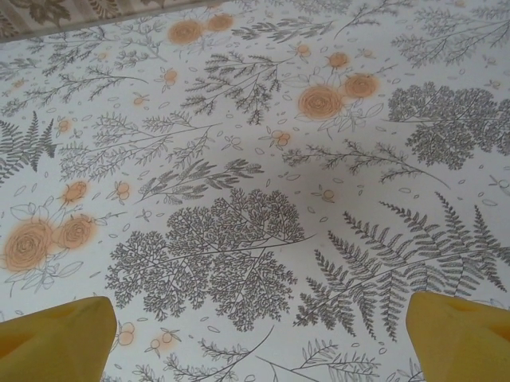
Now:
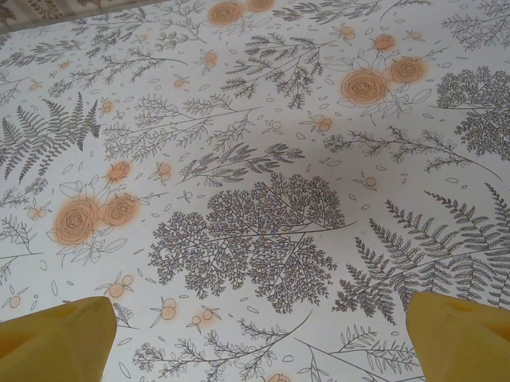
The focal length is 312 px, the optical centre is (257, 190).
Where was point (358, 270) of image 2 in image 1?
[319, 283]
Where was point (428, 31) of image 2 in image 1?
[378, 49]
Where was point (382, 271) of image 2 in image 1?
[341, 283]
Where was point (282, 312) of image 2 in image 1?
[243, 330]
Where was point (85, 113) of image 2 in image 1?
[40, 132]
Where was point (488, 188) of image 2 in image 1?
[438, 196]
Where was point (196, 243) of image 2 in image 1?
[155, 262]
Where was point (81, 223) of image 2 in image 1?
[33, 247]
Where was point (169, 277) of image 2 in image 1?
[127, 300]
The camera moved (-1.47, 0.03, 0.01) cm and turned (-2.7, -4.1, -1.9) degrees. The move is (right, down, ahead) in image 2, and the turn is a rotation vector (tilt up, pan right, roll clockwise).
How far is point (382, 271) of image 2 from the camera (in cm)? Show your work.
Same point in image 1: (341, 283)
Lens distortion: small
Corrected for the turn = (341, 283) rotated by (2.7, 4.1, 1.9) degrees = (361, 272)
Parallax in x = 361 − 382 = -21 px
Pixels from centre = 361 − 257 = 104 px
Depth = (focal length × move right − pixels from centre × move ahead) / parallax = (312 × (-1.47) − 104 × 0.01) / (-21) = (-458.64 − 1.04) / (-21) = -459.68 / (-21) = 21.9 cm
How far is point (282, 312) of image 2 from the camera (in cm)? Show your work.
Same point in image 1: (243, 330)
Lens distortion: small
Corrected for the turn = (243, 330) rotated by (2.7, 4.1, 1.9) degrees = (261, 312)
Parallax in x = 261 − 282 = -21 px
Pixels from centre = 261 − 257 = 4 px
Depth = (focal length × move right − pixels from centre × move ahead) / parallax = (312 × (-1.47) − 4 × 0.01) / (-21) = (-458.64 − 0.04) / (-21) = -458.68 / (-21) = 21.8 cm
